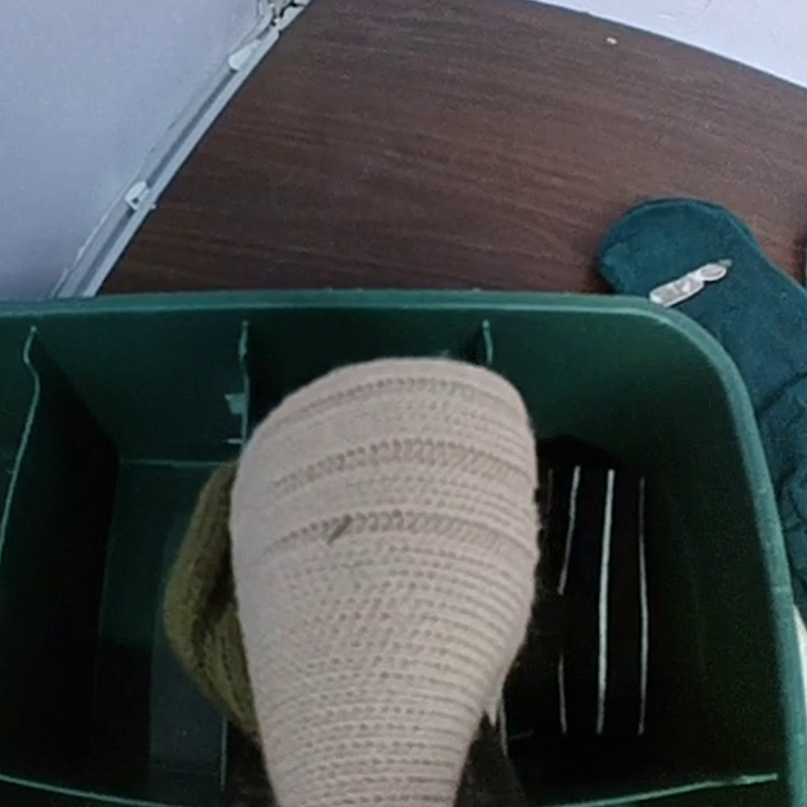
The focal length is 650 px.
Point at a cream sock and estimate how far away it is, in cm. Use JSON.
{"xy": [383, 492], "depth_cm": 8.2}
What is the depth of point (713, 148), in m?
0.310
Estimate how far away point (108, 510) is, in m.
0.206
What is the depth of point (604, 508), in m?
0.179
